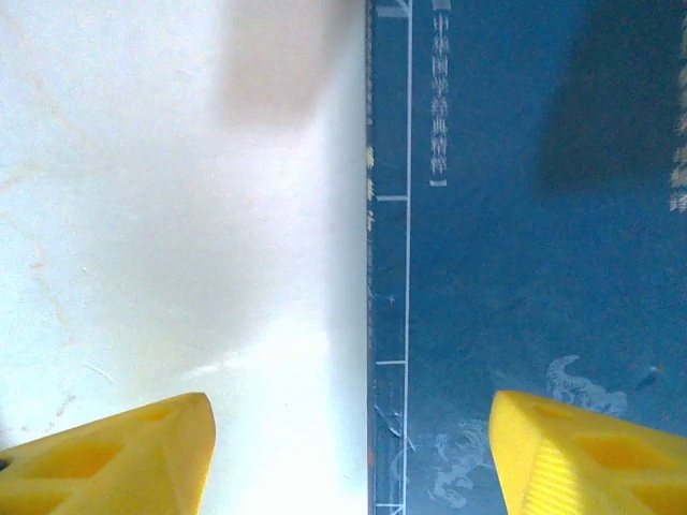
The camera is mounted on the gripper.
Camera-to-desk seen at (x=160, y=216) range? (in centimeters) Number only.

11.1

Work out how far the surface at (x=135, y=209) is from the camera's viewpoint. (in centimeters) Number only.

10.8

What distance separates the blue cover seen at (x=537, y=267) from the camera? (in centimeters) Number only.

10.9

If you stretched a string from the surface at (x=557, y=207) straight to the surface at (x=474, y=351), how long would it be? (in centimeters) Number only.

4.3

How much distance lies between the surface at (x=637, y=439) and the blue cover seen at (x=537, y=267), point to point? (in centimeters) Number only.

4.8

